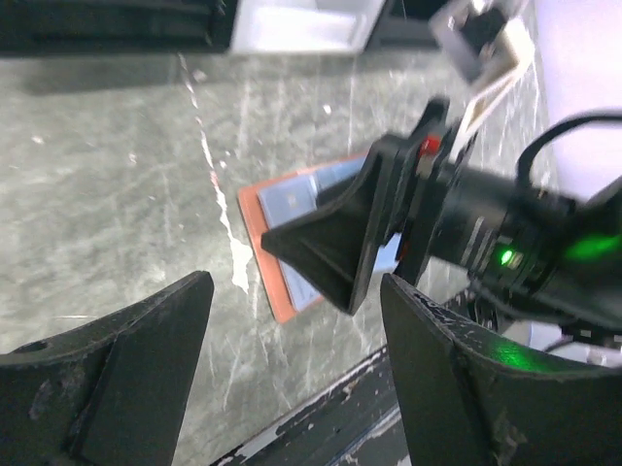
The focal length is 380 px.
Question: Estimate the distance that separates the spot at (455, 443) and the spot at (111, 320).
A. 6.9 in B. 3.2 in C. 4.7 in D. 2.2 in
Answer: B

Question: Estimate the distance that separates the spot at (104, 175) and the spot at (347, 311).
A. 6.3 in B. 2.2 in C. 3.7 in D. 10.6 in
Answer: A

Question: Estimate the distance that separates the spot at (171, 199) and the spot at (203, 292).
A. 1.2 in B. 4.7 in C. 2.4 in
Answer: B

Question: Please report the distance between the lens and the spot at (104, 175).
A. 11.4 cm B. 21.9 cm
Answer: B

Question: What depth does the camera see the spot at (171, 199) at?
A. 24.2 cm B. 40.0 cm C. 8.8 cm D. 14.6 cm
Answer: A

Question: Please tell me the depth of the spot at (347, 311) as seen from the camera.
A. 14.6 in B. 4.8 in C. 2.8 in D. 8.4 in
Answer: D

